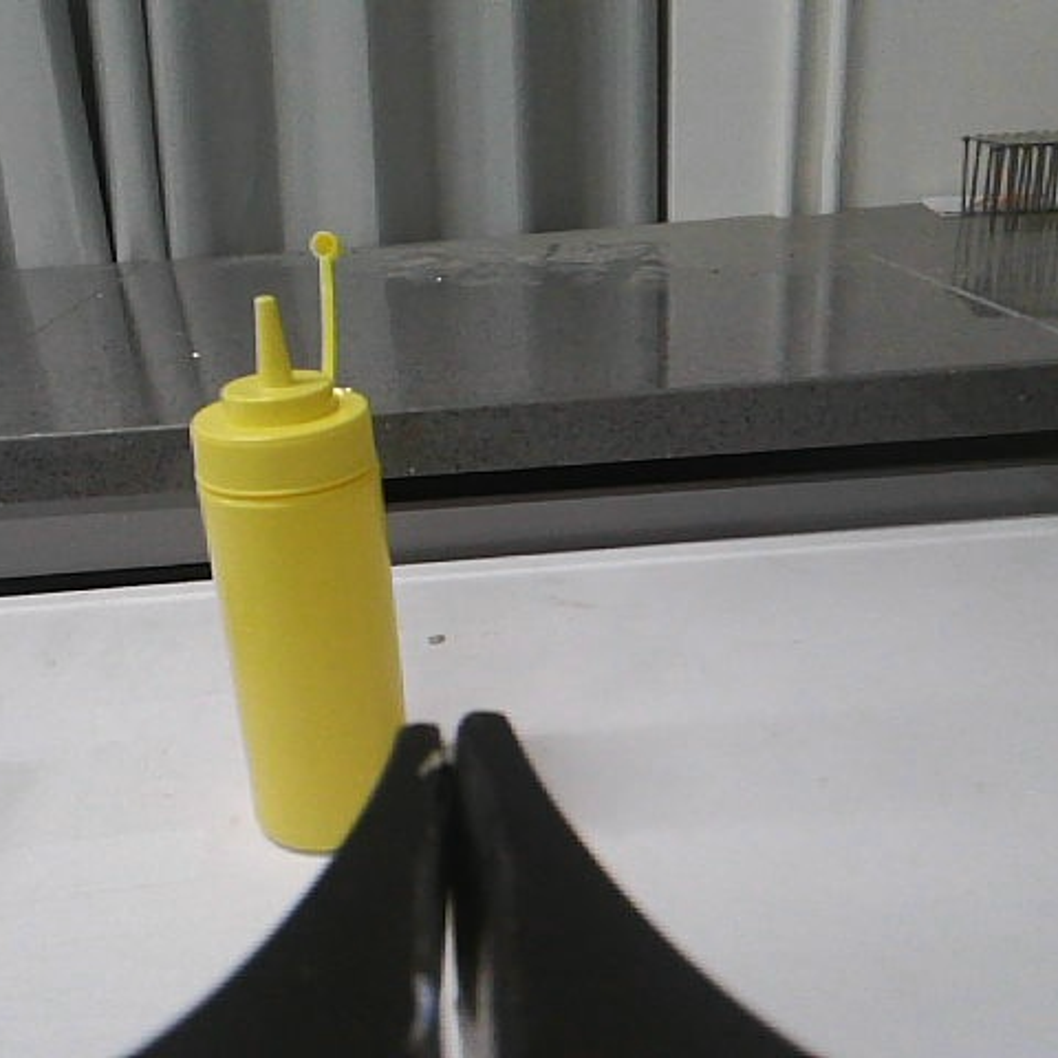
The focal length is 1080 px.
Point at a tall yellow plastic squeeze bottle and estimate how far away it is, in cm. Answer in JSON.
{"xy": [285, 441], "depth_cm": 33.2}
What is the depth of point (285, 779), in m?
0.380
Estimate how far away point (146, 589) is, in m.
0.612
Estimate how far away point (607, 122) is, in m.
1.109
